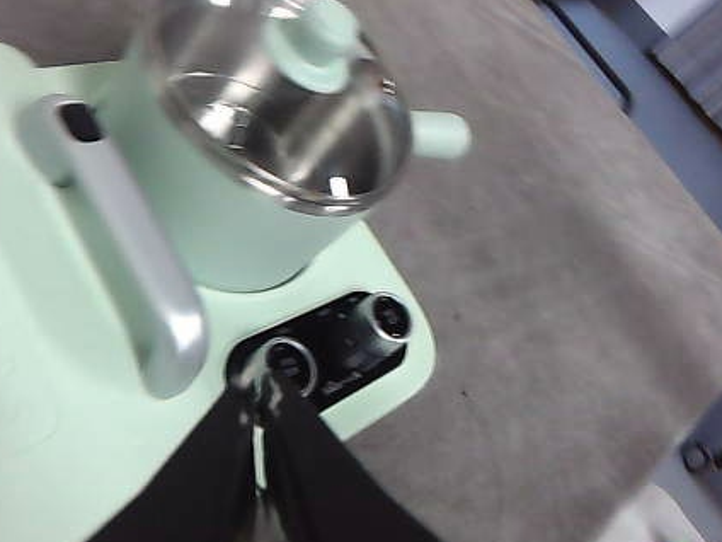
My fingers vs the lid knob: how far apart, left to right?
24 millimetres right, roughly.
What is the vertical displacement of the lid knob from the gripper axis in the gripper's own frame?
19 millimetres up in the wrist view.
Report the distance the lid knob lies ahead of the fingertips along the gripper's heading.
266 millimetres or so.
